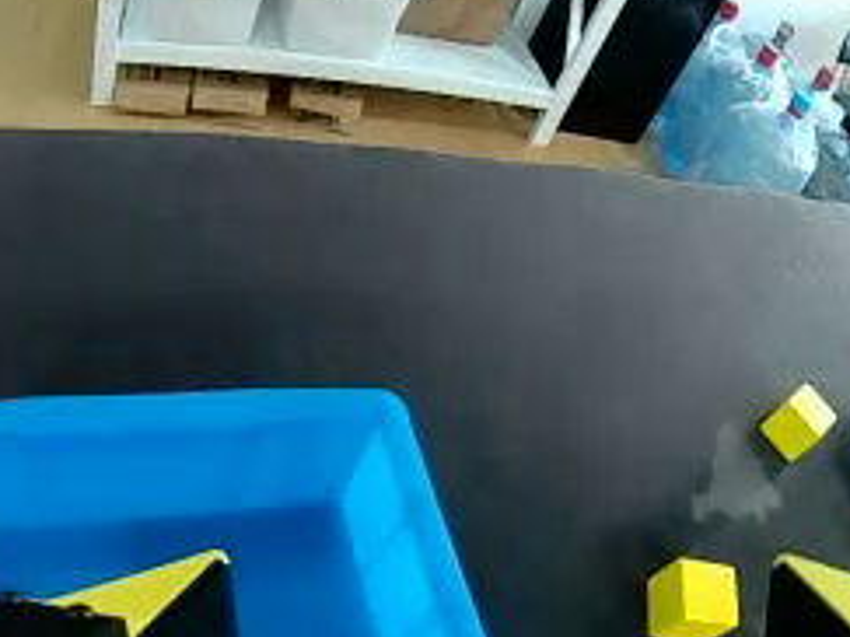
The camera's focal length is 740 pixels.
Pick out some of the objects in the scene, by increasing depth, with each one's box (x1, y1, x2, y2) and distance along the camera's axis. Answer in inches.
yellow cube: [759, 382, 836, 462], 15.9 in
cardboard box: [112, 66, 192, 119], 55.2 in
cardboard box: [189, 70, 269, 119], 58.2 in
large plastic water bottle: [647, 0, 752, 175], 74.1 in

